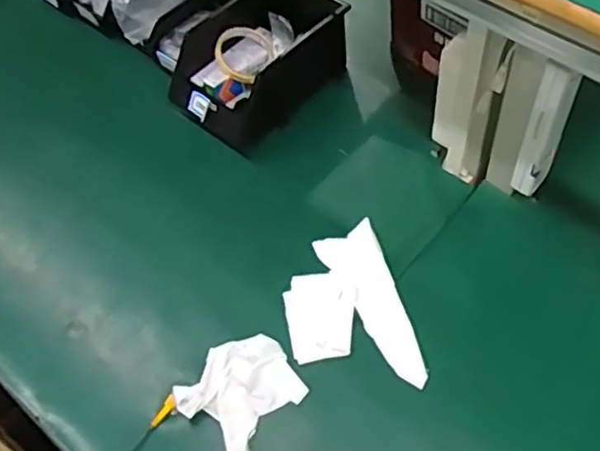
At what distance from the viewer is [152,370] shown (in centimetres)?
80.1

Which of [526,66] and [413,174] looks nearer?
[526,66]

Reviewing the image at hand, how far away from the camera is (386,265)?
83.6cm

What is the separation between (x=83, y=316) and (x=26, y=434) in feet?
1.987

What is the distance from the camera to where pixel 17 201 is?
1406 millimetres

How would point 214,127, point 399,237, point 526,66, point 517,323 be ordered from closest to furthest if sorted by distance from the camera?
1. point 526,66
2. point 517,323
3. point 399,237
4. point 214,127

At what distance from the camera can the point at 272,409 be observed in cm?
75.5

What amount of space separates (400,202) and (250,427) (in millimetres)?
348

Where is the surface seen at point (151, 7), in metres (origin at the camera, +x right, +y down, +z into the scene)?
(-0.245, -0.364, 1.100)

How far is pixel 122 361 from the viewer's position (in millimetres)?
835

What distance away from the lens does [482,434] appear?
73.2 centimetres

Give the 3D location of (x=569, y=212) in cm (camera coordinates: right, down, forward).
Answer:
(36.3, -1.7, 85.0)

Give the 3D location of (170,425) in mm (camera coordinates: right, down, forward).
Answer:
(-141, 222, 767)

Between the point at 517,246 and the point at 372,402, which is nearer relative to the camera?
the point at 372,402

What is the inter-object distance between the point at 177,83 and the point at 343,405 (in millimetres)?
540

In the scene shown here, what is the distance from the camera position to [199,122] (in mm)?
965

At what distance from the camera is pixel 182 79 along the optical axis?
1.000 meters

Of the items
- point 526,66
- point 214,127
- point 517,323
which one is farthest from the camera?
point 214,127

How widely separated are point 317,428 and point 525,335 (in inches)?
10.44

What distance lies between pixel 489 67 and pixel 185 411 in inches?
19.97

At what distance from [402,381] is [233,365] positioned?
0.636 feet

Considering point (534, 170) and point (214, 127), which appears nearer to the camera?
point (534, 170)

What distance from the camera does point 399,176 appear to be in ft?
3.013
